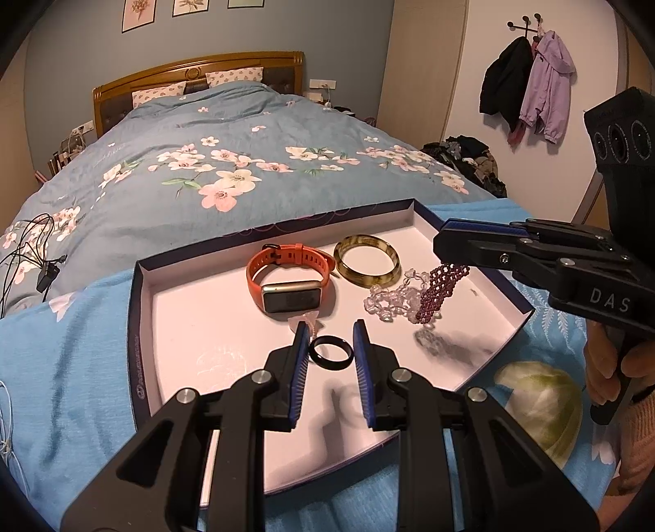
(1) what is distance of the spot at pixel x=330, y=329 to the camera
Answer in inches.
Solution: The depth is 7.1 inches.
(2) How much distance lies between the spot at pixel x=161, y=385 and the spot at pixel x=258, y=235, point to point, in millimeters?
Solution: Looks like 147 millimeters.
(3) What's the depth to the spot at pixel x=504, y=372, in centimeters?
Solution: Close to 15.7 centimeters.
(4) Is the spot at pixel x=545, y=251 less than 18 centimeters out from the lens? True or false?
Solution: true
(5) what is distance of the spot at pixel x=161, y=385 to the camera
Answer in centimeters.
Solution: Looks like 12.8 centimeters.
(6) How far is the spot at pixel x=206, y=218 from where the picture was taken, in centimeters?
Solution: Looks like 36.4 centimeters.
